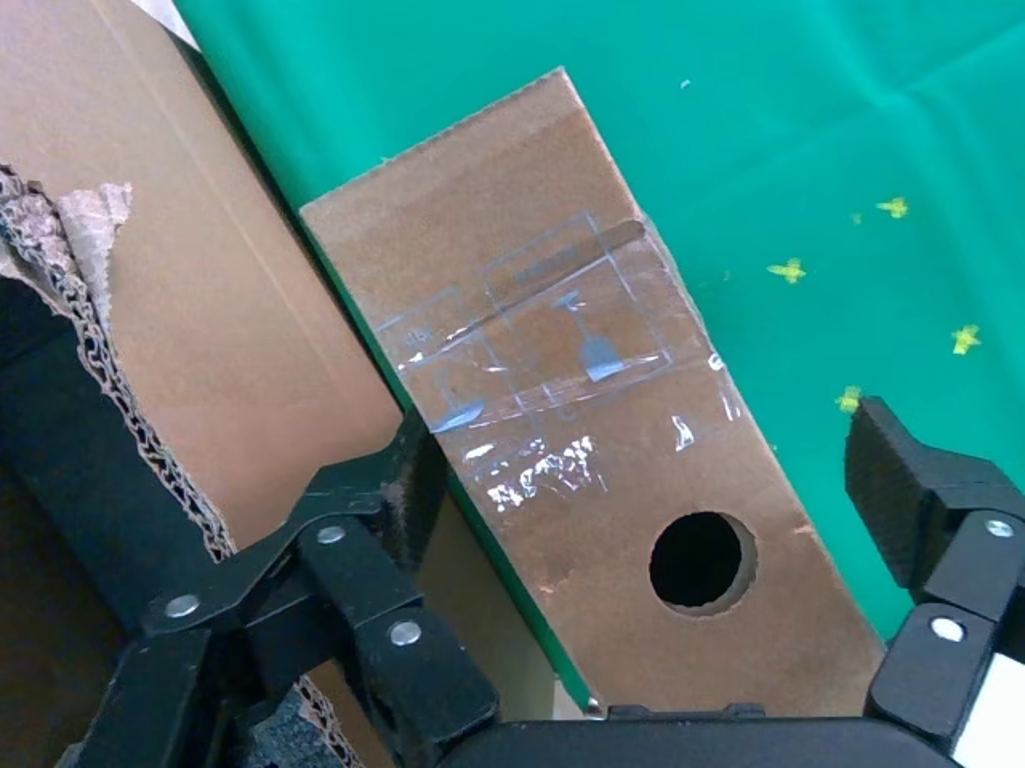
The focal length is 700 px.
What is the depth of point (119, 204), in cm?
16.6
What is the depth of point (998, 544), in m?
0.104
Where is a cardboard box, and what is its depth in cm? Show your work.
Pixel: (492, 247)
Endpoints: (483, 515), (728, 375)
Apparent size = √((728 - 483)² + (515 - 375)²) = 282 px
Actual size ≈ 5.1 cm
Depth = focal length × actual size / apparent size = 700 × 5.1 / 282 = 12.7 cm
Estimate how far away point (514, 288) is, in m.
0.122
